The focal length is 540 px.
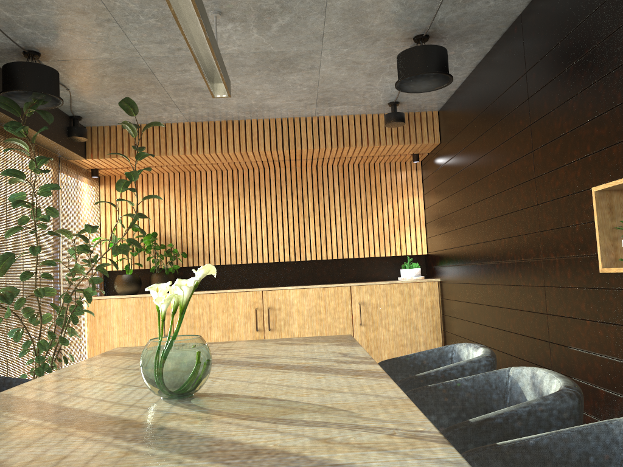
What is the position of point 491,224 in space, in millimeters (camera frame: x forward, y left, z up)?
(5425, -1808, 89)

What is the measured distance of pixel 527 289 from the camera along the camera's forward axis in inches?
182

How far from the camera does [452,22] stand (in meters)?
4.62

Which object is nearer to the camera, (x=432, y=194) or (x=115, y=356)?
(x=115, y=356)

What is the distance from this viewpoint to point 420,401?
254cm

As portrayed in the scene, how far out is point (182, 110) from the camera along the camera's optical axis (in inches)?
260

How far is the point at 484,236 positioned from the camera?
222 inches

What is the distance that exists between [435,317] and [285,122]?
3352mm

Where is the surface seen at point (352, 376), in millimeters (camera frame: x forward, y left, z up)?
(2469, -188, -656)

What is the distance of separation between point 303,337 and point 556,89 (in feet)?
8.66

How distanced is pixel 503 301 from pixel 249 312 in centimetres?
351

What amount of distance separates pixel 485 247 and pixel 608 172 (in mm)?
2316

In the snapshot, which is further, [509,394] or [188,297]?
[509,394]

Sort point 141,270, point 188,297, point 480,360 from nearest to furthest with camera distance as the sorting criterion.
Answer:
point 188,297 → point 480,360 → point 141,270

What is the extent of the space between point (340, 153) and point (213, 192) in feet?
6.75

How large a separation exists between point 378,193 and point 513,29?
12.4ft

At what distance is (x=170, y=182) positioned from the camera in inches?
320

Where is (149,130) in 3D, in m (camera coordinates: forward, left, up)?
(7.04, 2.12, 1.35)

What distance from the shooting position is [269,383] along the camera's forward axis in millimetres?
2413

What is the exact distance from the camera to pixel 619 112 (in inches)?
127

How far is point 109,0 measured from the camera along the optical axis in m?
3.97

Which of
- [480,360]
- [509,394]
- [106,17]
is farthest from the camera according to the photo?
[106,17]
